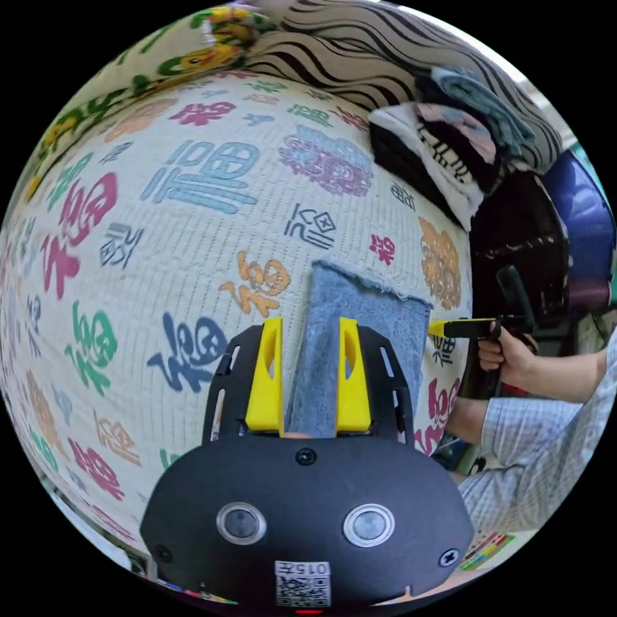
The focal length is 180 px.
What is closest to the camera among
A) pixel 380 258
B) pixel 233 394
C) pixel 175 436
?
pixel 233 394

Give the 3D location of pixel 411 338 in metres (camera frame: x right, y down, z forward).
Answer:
(0.138, 0.033, 0.224)

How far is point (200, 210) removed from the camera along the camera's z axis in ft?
0.48

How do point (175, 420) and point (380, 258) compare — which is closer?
point (175, 420)

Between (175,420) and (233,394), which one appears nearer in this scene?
(233,394)

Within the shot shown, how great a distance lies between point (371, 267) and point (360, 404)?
0.587 ft

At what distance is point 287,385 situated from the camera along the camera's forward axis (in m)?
0.17

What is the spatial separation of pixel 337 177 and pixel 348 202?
0.146 feet

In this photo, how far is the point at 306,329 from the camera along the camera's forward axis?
0.17 m

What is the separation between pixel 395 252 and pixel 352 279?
0.297 feet

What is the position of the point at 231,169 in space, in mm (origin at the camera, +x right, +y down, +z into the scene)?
(-93, -170, 158)

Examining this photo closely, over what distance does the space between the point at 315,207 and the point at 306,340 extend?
0.15 metres

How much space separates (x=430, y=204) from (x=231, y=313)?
0.42 meters

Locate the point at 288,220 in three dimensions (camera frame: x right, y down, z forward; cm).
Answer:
(-2.4, -10.0, 17.8)

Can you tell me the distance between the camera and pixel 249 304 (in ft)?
0.53

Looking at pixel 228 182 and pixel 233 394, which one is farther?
pixel 228 182

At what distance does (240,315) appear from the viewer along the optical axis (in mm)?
157

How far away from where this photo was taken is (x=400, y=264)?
0.749 ft

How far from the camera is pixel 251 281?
162 mm

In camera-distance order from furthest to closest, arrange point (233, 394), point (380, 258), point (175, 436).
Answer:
point (380, 258), point (175, 436), point (233, 394)

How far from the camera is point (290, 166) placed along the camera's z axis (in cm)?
18.3

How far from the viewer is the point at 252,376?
0.08m

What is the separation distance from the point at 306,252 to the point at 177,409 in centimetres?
20.4
